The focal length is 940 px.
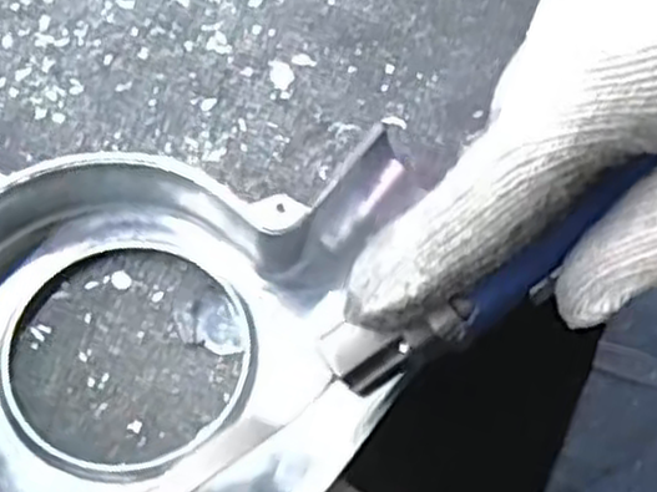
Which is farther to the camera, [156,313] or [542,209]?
[156,313]

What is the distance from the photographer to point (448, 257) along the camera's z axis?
0.249m

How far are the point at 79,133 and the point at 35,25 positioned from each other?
0.197ft

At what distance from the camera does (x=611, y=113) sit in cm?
22.6

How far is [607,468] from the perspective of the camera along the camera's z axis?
42.8 centimetres

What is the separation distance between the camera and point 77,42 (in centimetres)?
38.7

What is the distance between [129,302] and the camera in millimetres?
330

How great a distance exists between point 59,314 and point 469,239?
0.156m

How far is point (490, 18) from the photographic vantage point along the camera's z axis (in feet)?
1.305

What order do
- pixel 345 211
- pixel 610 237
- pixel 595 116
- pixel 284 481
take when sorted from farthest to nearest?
pixel 345 211 → pixel 284 481 → pixel 610 237 → pixel 595 116

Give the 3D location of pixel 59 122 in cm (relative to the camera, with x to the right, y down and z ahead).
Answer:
(-10.6, -4.8, 36.6)

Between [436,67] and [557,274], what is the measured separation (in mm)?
143

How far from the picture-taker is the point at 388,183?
1.117ft

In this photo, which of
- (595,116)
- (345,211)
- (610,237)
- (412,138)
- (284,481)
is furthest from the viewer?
(412,138)

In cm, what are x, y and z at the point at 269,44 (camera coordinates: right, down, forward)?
(-2.4, -8.2, 38.8)

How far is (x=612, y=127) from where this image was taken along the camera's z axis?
0.228 meters

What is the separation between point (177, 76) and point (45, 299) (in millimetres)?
108

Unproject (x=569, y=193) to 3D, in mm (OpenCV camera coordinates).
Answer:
(60, -13, 240)

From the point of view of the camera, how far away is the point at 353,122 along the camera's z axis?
37.2 cm

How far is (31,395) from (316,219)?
0.376 ft

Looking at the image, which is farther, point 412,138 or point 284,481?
point 412,138

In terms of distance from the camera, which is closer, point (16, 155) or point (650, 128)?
point (650, 128)

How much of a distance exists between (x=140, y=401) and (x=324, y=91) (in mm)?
145
